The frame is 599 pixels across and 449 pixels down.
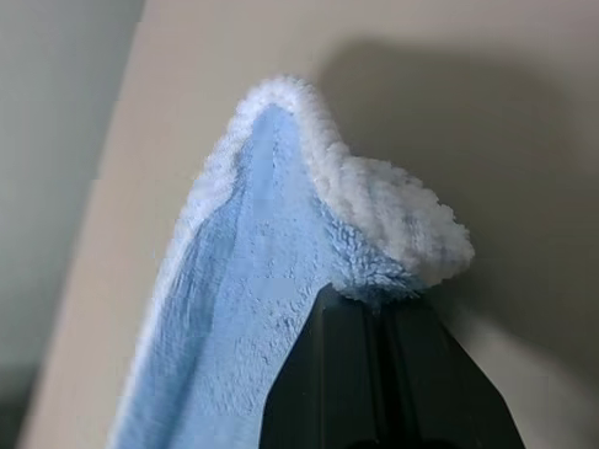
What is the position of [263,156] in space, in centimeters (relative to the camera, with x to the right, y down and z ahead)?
(-1.0, -1.9, 13.7)

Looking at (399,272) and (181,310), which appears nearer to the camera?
(399,272)

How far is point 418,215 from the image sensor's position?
7.9 cm

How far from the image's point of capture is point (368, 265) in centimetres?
7.5

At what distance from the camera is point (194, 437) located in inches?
6.69

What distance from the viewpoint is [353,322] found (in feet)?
0.232

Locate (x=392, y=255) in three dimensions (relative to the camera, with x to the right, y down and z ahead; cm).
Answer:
(1.5, 0.5, 7.5)

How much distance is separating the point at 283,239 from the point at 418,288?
60mm

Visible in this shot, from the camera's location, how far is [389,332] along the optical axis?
2.78 inches

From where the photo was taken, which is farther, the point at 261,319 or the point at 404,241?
the point at 261,319

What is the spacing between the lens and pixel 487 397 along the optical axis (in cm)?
6.4

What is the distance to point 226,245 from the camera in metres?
0.152

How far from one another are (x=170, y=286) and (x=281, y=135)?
6.6 cm

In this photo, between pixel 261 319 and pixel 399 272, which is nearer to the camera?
pixel 399 272

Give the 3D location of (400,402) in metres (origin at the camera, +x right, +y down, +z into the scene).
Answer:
(0.014, 0.024, 0.064)

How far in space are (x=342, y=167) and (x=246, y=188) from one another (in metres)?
0.068

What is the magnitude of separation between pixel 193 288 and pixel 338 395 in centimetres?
10.4

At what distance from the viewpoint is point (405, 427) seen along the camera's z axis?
0.199 feet

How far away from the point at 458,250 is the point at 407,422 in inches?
1.14

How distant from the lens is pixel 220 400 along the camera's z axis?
156mm
